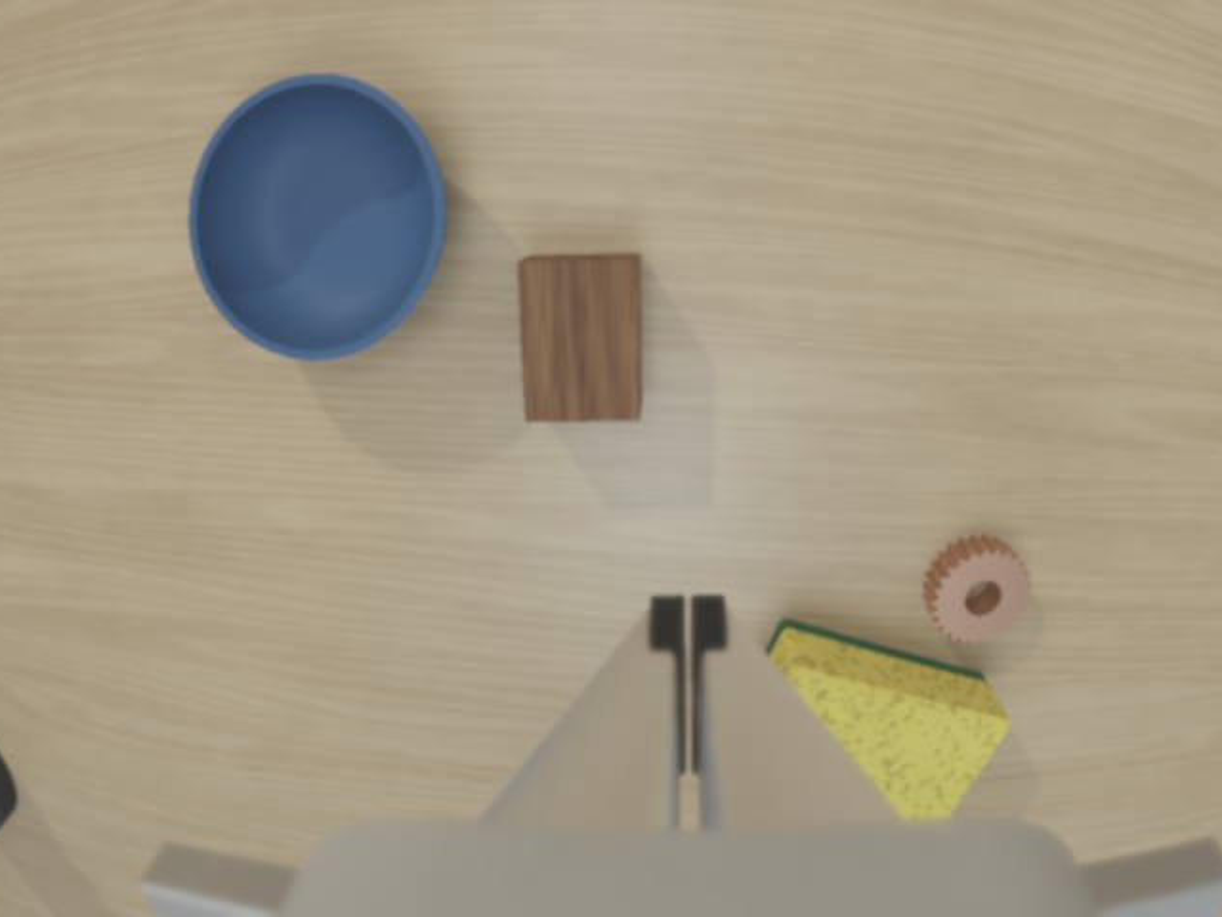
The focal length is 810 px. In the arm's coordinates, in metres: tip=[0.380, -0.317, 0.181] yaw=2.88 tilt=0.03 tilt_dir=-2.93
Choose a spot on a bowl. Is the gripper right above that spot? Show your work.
Bowl: pixel (317, 216)
Going straight down, the gripper lands at: (675, 379)
Error right in the image ≈ -0.109 m
Error up in the image ≈ 0.056 m
Image right, in the arm's axes = (cos(yaw), sin(yaw)) = (cos(2.88), sin(2.88)) = (-0.966, 0.259)
Image up, in the arm's axes = (-sin(yaw), cos(yaw)) = (-0.259, -0.966)
Move = error right * image right + error up * image up = -0.109 * (-0.966, 0.259) + 0.056 * (-0.259, -0.966) = (0.091, -0.082) m
New position = tip + move = (0.380, -0.317) + (0.091, -0.082) = (0.471, -0.399) m
Length of the move = sqrt(0.091^2 + (-0.082)^2) = 0.122 m
Lined up (within 0.02 m)? 0.122 >= 0.02, so no
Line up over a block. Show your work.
Block: pixel (581, 337)
Going straight down, the gripper lands at: (675, 379)
Error right in the image ≈ -0.026 m
Error up in the image ≈ 0.018 m
Image right, in the arm's axes = (cos(yaw), sin(yaw)) = (cos(2.88), sin(2.88)) = (-0.966, 0.259)
Image up, in the arm's axes = (-sin(yaw), cos(yaw)) = (-0.259, -0.966)
Move = error right * image right + error up * image up = -0.026 * (-0.966, 0.259) + 0.018 * (-0.259, -0.966) = (0.020, -0.024) m
New position = tip + move = (0.380, -0.317) + (0.020, -0.024) = (0.400, -0.341) m
Length of the move = sqrt(0.020^2 + (-0.024)^2) = 0.031 m
Lined up already (within 0.02 m)? 0.031 >= 0.02, so no
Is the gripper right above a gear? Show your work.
Gear: pixel (982, 606)
Going straight down, the gripper lands at: (675, 379)
Error right in the image ≈ 0.107 m
Error up in the image ≈ -0.078 m
Image right, in the arm's axes = (cos(yaw), sin(yaw)) = (cos(2.88), sin(2.88)) = (-0.966, 0.259)
Image up, in the arm's axes = (-sin(yaw), cos(yaw)) = (-0.259, -0.966)
Move = error right * image right + error up * image up = 0.107 * (-0.966, 0.259) + (-0.078) * (-0.259, -0.966) = (-0.083, 0.103) m
New position = tip + move = (0.380, -0.317) + (-0.083, 0.103) = (0.297, -0.214) m
Length of the move = sqrt((-0.083)^2 + 0.103^2) = 0.132 m
Lined up (within 0.02 m)? 0.132 >= 0.02, so no
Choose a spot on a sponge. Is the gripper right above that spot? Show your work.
Sponge: pixel (896, 713)
Going straight down, the gripper lands at: (675, 379)
Error right in the image ≈ 0.071 m
Error up in the image ≈ -0.103 m
Image right, in the arm's axes = (cos(yaw), sin(yaw)) = (cos(2.88), sin(2.88)) = (-0.966, 0.259)
Image up, in the arm's axes = (-sin(yaw), cos(yaw)) = (-0.259, -0.966)
Move = error right * image right + error up * image up = 0.071 * (-0.966, 0.259) + (-0.103) * (-0.259, -0.966) = (-0.042, 0.118) m
New position = tip + move = (0.380, -0.317) + (-0.042, 0.118) = (0.338, -0.199) m
Length of the move = sqrt((-0.042)^2 + 0.118^2) = 0.125 m
Lined up (within 0.02 m)? 0.125 >= 0.02, so no
